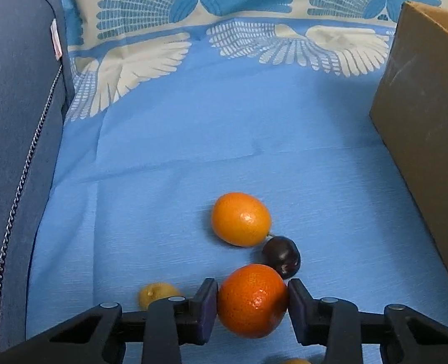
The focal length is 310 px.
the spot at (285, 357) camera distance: 16.4 cm
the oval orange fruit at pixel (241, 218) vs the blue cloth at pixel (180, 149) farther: the blue cloth
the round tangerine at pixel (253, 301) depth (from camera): 13.1 cm
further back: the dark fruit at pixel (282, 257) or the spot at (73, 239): the spot at (73, 239)
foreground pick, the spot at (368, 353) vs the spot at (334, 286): the spot at (368, 353)
